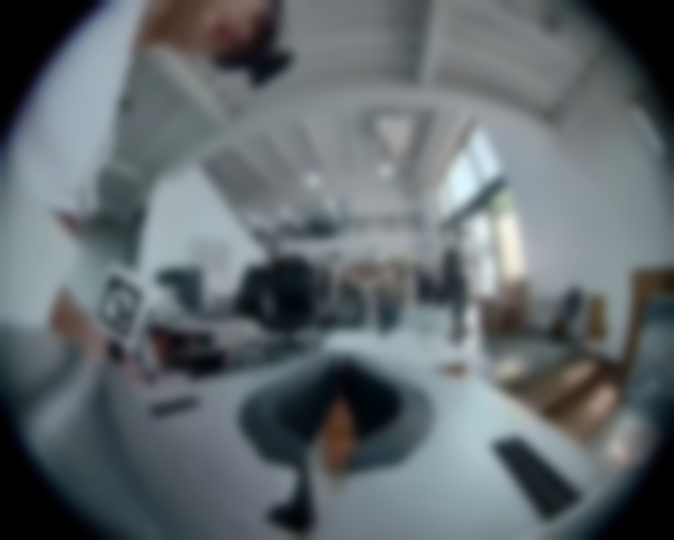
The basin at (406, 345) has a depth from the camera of 2.5 feet.
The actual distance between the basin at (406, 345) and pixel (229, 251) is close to 16.7 feet.
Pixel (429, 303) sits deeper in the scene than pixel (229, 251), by 2.5 feet.
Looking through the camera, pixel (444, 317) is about 10.1 feet away.
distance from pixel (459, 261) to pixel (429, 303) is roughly 10.8 feet
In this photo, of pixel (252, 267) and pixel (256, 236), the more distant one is pixel (256, 236).
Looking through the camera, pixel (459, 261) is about 7.2 feet away.
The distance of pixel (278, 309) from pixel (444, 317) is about 11.0 feet.
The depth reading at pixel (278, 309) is 6.6 feet.
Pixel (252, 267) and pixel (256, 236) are 24.5 feet apart.
